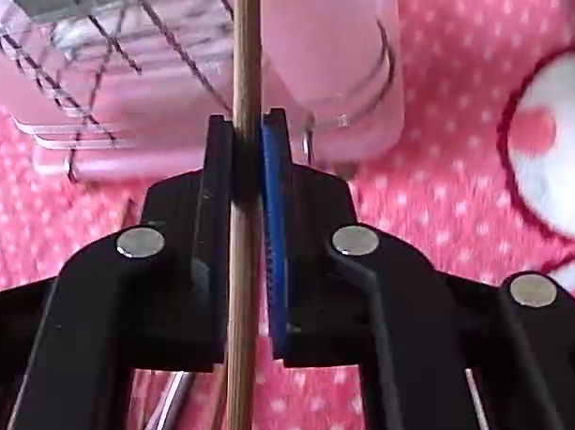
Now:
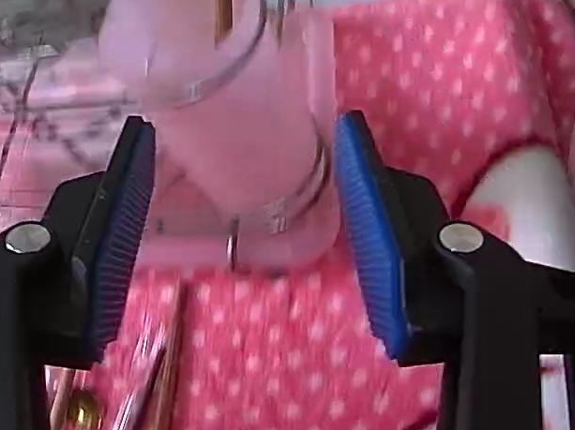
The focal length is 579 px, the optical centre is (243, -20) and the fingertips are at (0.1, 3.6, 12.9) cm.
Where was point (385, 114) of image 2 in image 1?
[442, 33]
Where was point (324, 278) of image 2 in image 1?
[389, 178]
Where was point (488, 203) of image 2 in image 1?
[536, 104]
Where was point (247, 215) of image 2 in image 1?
[320, 108]
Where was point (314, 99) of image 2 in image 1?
[379, 17]
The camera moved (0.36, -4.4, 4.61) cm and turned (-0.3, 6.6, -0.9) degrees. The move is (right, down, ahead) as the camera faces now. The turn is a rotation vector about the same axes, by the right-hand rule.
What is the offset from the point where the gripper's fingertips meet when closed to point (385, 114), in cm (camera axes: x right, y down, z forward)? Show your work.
In image 1: (442, 33)
Lens distortion: small
Corrected for the turn = (442, 33) rotated by (0.3, -6.6, 0.9) degrees = (369, 31)
Parallax in y = 31 − 114 = -83 px
Pixels from centre = 31 − (-20) = 51 px
Depth = (focal length × move down − pixels from centre × move ahead) / parallax = (579 × (-4.4) − 51 × 4.61) / (-83) = (-2547.6 − 235.11) / (-83) = -2782.71 / (-83) = 33.5 cm
Right of the camera ≈ 8.5 cm
Down from the camera ≈ 8.1 cm
From the fingertips = (right, down, depth) − fingertips = (8.5, 8.1, 33.5) − (0.1, 3.6, 12.9) = (8.4, 4.5, 20.6) cm
Between the fingers? no
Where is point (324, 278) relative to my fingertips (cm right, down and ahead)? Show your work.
In image 1: (389, 178)
Lens distortion: too large to triangulate
Depth by eye ≈ 27.2 cm
Right of the camera ≈ 4.2 cm
Down from the camera ≈ 15.6 cm
From the fingertips = (right, down, depth) − fingertips = (4.2, 15.6, 27.2) − (0.1, 3.6, 12.9) = (4.1, 12.0, 14.3) cm
Between the fingers? no
